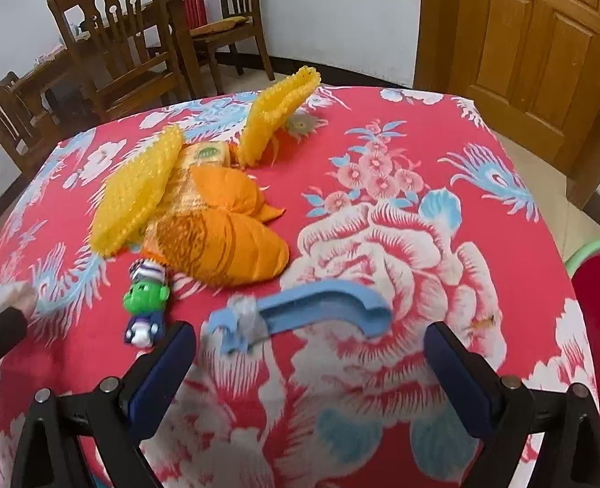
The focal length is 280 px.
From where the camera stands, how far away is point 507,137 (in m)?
1.07

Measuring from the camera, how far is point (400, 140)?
201mm

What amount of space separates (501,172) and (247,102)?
247 millimetres

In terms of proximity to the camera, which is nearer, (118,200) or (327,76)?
(118,200)

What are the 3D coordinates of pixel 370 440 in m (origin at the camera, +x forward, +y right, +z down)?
(0.091, 0.027, 0.079)

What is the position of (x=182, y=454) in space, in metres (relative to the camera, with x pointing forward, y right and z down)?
(0.091, -0.054, 0.093)

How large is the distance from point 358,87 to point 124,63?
37.39 inches

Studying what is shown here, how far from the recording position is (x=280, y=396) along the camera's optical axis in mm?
106

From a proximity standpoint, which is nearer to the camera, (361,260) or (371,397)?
(371,397)

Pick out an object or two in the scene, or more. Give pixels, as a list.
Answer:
- orange mesh bag (223,233)

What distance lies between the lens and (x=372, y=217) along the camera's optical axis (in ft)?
0.52

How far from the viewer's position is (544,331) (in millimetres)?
101

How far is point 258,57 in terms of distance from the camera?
165.1 centimetres

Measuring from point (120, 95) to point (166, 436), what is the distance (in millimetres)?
1159

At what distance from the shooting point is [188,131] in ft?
0.80

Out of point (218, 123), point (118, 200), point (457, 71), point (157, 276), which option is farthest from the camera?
point (457, 71)

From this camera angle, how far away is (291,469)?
8.7 cm

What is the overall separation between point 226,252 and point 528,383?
157 mm
